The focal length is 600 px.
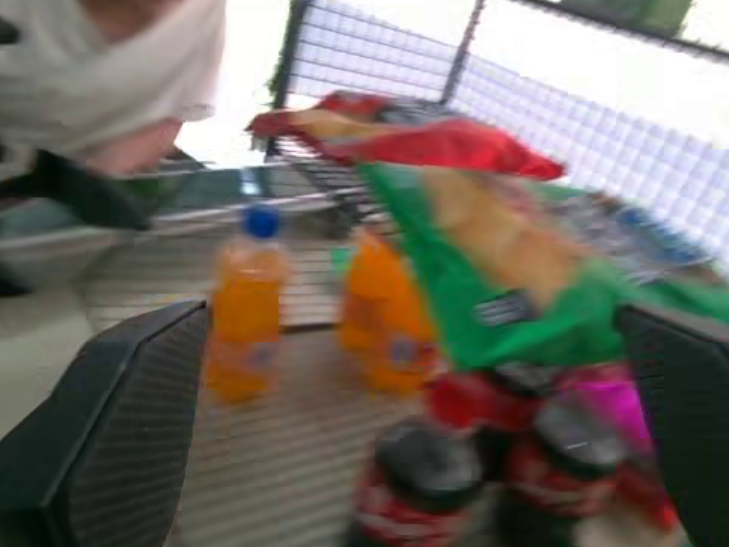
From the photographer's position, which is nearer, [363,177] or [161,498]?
[161,498]

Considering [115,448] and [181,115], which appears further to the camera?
[181,115]

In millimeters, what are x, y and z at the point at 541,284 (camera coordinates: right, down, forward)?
(71, 4, 237)

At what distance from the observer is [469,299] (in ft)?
0.753

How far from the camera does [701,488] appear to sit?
3.03 inches

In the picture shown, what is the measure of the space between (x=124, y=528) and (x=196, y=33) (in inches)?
36.46

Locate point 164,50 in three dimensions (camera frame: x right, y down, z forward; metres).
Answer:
(-0.292, -0.328, 0.864)

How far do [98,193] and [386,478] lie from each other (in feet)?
0.703

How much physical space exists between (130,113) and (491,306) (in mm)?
800

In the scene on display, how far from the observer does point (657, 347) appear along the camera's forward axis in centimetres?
8.9

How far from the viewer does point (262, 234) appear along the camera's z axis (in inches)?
16.48

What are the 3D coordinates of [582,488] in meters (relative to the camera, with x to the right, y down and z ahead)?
(0.137, 0.136, 0.371)

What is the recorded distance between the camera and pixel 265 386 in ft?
1.599

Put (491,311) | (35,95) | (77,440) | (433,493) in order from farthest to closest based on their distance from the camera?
1. (35,95)
2. (433,493)
3. (491,311)
4. (77,440)

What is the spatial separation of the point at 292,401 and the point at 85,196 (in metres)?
0.245

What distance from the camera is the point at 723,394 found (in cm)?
7.2

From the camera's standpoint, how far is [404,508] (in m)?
0.317

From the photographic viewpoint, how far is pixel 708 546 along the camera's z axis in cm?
7.6

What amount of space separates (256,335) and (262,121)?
15.7cm

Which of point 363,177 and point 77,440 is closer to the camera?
point 77,440

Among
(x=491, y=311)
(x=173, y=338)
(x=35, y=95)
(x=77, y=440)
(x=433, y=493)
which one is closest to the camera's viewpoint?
(x=77, y=440)

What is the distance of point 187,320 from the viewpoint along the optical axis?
0.090 m

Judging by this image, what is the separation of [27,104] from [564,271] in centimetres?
82.0
